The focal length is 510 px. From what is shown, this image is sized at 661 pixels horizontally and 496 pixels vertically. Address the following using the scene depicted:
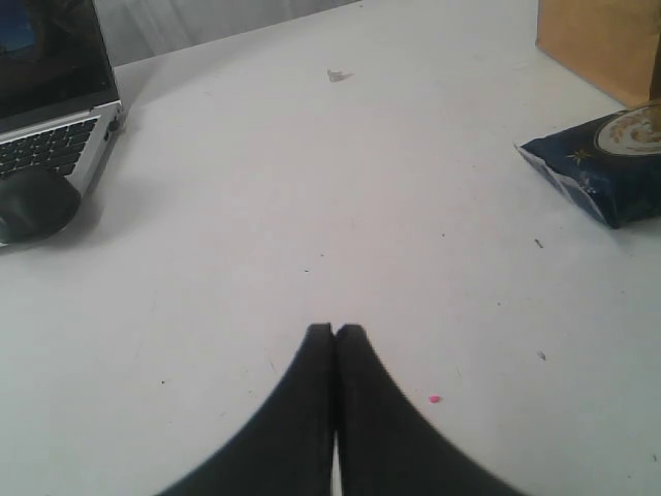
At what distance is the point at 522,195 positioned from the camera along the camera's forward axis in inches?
12.75

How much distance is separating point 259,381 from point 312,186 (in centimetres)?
16.6

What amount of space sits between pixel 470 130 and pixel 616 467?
10.18 inches

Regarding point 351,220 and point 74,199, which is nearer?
point 351,220

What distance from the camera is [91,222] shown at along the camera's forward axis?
0.425 meters

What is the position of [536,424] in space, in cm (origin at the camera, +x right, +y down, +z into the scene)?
(8.7, 8.3, 21.5)

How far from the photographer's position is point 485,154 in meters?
0.366

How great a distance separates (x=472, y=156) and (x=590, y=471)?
224 mm

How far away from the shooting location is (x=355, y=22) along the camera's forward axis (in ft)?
2.056

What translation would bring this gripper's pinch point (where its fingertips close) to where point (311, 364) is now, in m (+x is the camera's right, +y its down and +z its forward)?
(-0.005, -0.006, -0.025)

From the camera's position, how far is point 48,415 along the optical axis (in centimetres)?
28.2

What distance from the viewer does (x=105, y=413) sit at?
27.3cm

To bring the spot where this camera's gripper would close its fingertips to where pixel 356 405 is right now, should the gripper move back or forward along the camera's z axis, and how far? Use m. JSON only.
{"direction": "back", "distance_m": 0.038}

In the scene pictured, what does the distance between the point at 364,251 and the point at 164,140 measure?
0.282 m

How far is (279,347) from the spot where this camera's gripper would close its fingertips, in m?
0.165

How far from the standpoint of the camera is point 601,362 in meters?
0.229

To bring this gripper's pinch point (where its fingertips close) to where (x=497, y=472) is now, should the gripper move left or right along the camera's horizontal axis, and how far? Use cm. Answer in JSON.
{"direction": "right", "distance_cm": 6.6}

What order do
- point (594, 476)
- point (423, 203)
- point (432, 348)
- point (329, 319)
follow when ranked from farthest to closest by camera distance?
point (423, 203), point (329, 319), point (432, 348), point (594, 476)

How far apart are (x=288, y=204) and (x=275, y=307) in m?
0.099

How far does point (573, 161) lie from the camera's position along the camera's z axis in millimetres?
299

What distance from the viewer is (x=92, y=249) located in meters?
0.395

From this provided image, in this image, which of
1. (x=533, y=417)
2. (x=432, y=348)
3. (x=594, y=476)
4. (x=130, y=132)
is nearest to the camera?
(x=594, y=476)

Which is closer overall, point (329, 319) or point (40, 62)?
point (329, 319)

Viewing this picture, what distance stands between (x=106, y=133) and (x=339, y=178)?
0.871 feet

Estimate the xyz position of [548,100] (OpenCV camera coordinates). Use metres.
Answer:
(0.172, -0.097, 0.399)

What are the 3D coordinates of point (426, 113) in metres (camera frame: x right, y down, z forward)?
(0.082, -0.094, 0.429)

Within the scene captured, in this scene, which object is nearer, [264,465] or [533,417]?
[264,465]
